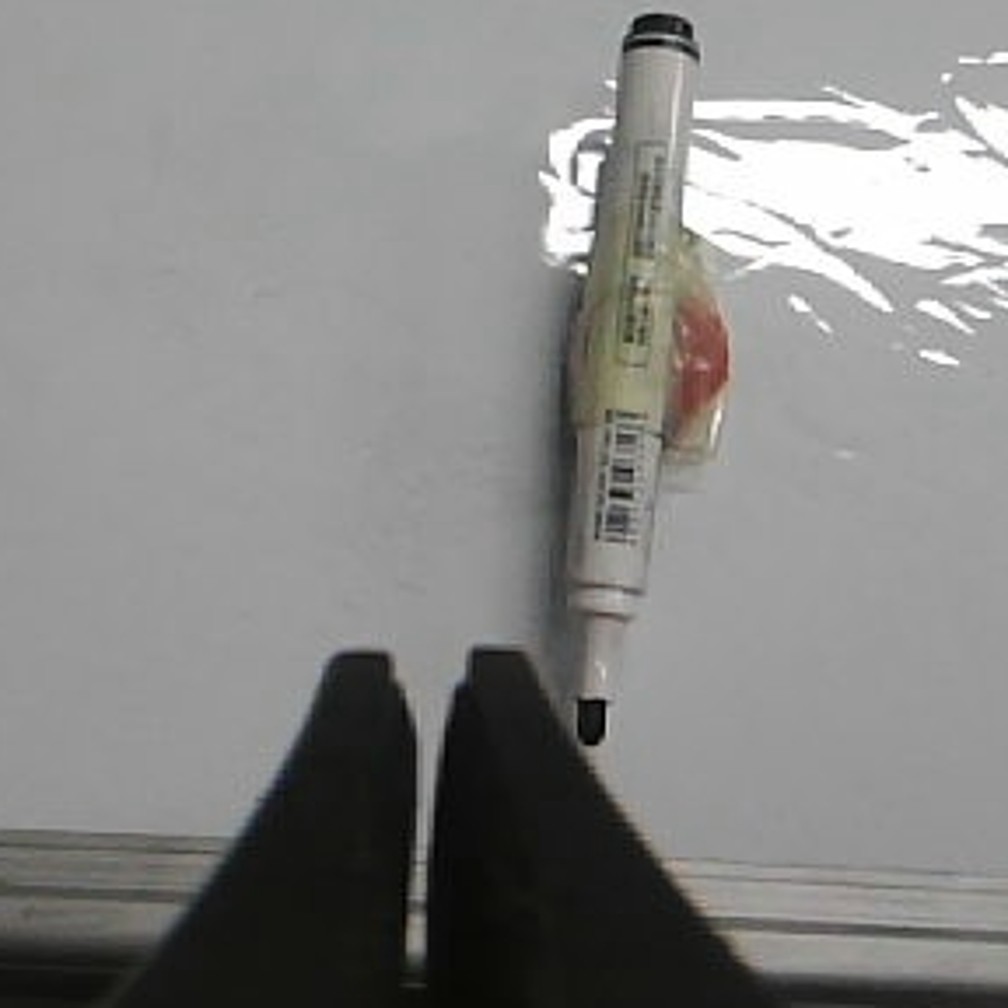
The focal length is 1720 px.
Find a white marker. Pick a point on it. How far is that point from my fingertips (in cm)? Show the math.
Where the fingertips would meet: pixel (423, 774), depth ≈ 11.6 cm
White marker: pixel (624, 327), depth ≈ 31.7 cm
Ahead = object depth - fingertip depth = 31.7 - 11.6 = 20.1 cm
Right of the fingertips ≈ 3.6 cm
Down from the fingertips ≈ -2.5 cm
Straight-line distance = sqrt(ahead^2 + right^2 + down^2) = sqrt(20.1^2 + 3.6^2 + (-2.5)^2) = 20.6 cm
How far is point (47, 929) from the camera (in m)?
0.287
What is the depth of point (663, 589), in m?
0.322
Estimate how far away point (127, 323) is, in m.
0.341
